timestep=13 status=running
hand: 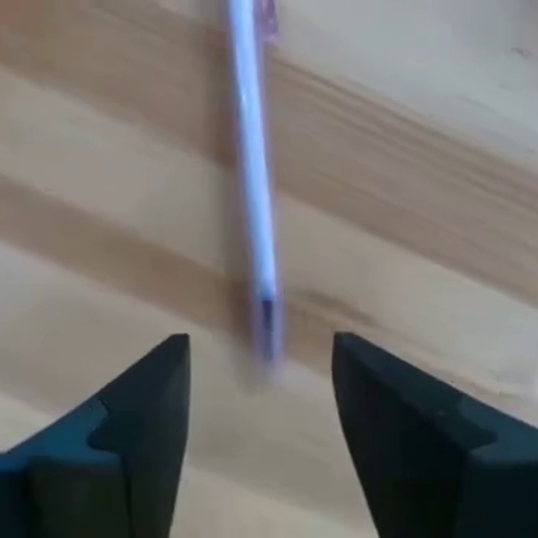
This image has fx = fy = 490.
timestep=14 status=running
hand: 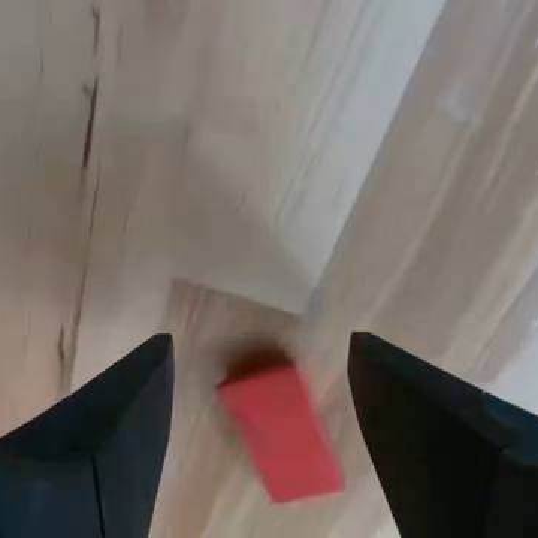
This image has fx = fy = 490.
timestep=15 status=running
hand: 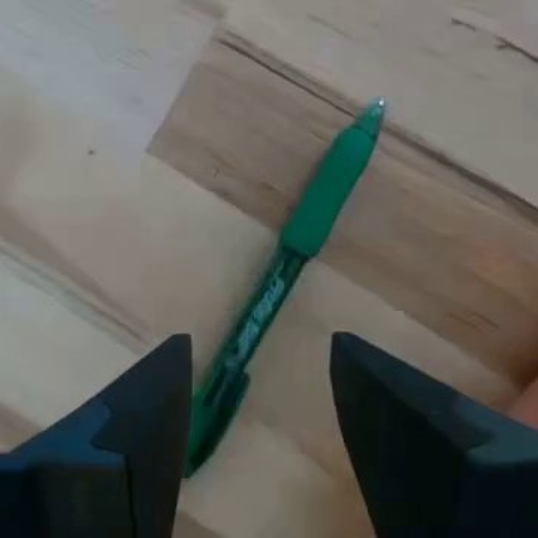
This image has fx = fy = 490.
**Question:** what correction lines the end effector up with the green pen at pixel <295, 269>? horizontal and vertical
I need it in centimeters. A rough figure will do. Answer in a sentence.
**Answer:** The end effector points straight at the green pen at pixel <295, 269> after shifting 1 centimeter to the right and 1 centimeter up.

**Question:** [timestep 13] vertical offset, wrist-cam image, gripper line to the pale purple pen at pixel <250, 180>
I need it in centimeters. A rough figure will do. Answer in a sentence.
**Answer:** In the tool frame, the up-or-down offset from the tool line to the pale purple pen at pixel <250, 180> is 3 centimeters up.

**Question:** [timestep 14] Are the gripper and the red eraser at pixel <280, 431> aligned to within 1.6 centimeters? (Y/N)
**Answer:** N.

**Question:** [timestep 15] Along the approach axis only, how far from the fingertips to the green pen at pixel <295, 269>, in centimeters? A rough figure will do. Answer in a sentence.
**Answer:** The green pen at pixel <295, 269> lies ahead of the gripper tips, along the gripper axis, by 3 centimeters.

